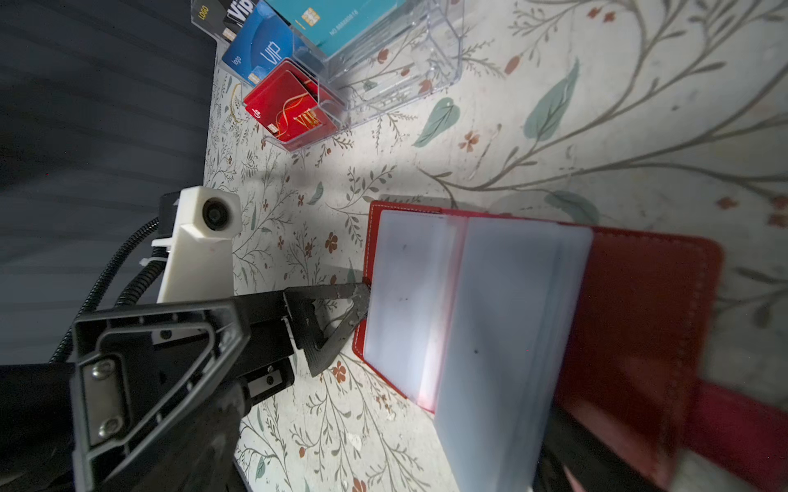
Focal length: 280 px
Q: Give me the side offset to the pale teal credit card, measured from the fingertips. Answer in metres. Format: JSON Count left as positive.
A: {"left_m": 0.029}
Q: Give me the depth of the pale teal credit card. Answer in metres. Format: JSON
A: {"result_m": 0.179}
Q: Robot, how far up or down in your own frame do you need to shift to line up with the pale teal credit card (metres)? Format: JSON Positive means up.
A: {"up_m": 0.125}
